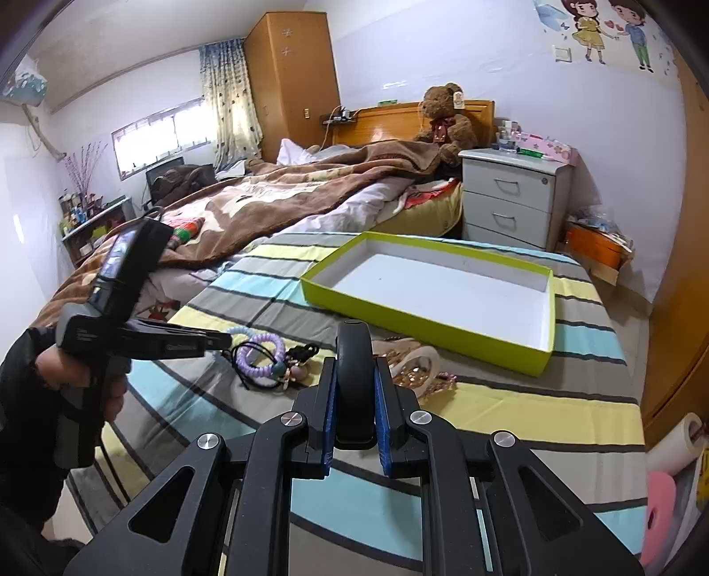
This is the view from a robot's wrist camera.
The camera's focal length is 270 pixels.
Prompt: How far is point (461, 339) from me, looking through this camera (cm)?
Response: 22.6 centimetres or so.

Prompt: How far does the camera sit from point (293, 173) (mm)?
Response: 1449 millimetres.

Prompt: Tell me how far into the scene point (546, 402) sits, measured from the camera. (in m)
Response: Maybe 0.174 metres.

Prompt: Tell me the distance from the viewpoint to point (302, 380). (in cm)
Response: Approximately 23.7 centimetres.

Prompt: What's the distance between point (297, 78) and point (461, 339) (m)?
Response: It comes to 2.405 metres.

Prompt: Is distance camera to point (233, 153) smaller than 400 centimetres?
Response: yes

